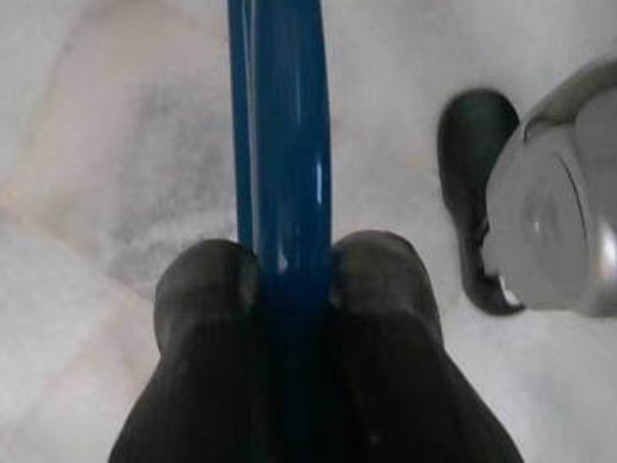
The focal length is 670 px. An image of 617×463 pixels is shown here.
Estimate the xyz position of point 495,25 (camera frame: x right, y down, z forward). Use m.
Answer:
(0.150, -0.166, 0.567)

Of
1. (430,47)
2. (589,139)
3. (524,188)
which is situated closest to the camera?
(589,139)

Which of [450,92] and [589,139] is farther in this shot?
[450,92]

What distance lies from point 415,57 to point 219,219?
0.218m

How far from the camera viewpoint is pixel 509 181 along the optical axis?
0.365m

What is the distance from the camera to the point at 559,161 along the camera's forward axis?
28.9 centimetres

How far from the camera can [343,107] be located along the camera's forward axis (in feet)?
1.952

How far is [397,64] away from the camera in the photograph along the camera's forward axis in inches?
22.92

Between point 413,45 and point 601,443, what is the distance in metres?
0.391

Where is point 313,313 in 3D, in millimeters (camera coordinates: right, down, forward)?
(0, 10, 80)

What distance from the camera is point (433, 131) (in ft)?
1.939

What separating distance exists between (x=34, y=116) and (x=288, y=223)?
59.4cm

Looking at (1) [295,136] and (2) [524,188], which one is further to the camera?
(2) [524,188]

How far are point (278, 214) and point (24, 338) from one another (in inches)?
24.96

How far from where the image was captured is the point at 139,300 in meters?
0.619

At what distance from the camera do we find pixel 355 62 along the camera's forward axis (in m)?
0.585

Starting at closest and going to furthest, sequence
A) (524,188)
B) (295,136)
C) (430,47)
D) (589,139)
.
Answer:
(295,136) < (589,139) < (524,188) < (430,47)

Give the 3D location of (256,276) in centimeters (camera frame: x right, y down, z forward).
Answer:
(-0.7, 0.6, 8.3)

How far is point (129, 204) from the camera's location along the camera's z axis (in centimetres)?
61.2

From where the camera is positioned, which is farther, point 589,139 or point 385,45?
point 385,45

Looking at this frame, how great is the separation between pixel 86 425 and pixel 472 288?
0.395 m

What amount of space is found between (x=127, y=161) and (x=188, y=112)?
7.3 centimetres

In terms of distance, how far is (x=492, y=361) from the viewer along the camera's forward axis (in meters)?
0.621
